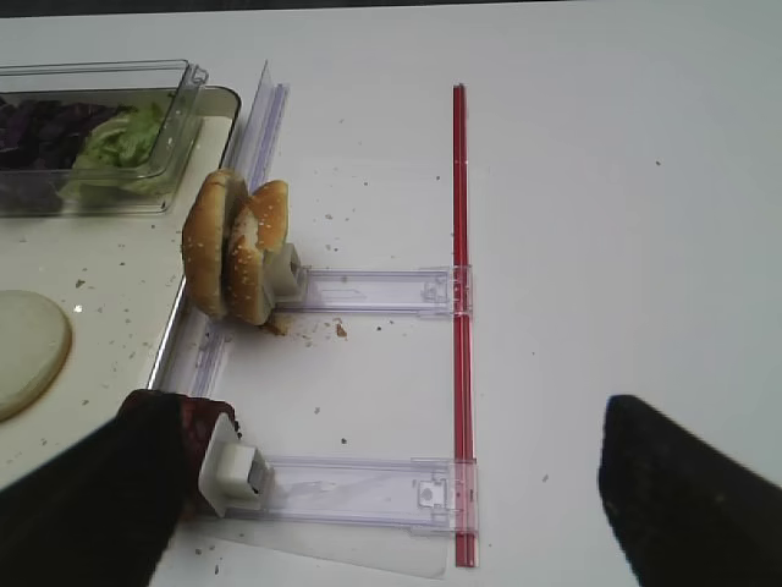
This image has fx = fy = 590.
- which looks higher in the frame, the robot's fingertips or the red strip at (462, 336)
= the red strip at (462, 336)
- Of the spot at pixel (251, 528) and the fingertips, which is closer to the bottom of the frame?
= the spot at pixel (251, 528)
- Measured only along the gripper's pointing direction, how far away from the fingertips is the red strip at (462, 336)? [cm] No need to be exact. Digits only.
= 23
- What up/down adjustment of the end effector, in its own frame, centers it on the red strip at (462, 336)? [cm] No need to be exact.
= down by 10
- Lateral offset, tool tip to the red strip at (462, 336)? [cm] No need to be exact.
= right by 4
